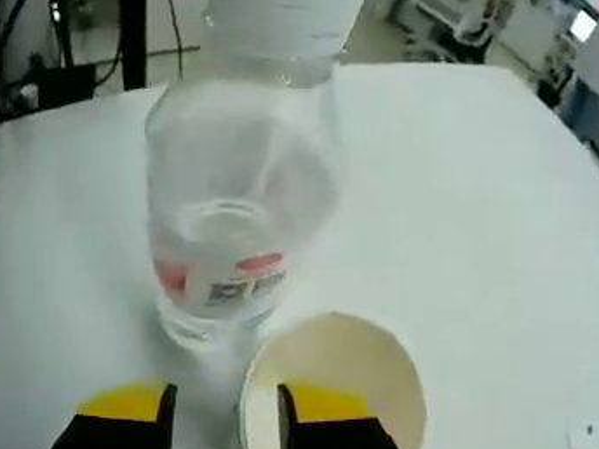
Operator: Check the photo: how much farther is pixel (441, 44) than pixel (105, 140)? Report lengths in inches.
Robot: 91.9 in
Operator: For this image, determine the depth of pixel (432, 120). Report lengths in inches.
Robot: 15.9 in
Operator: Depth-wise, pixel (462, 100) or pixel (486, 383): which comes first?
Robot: pixel (486, 383)
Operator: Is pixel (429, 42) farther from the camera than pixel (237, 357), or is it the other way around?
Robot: pixel (429, 42)
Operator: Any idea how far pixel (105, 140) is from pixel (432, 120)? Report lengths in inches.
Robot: 13.7 in
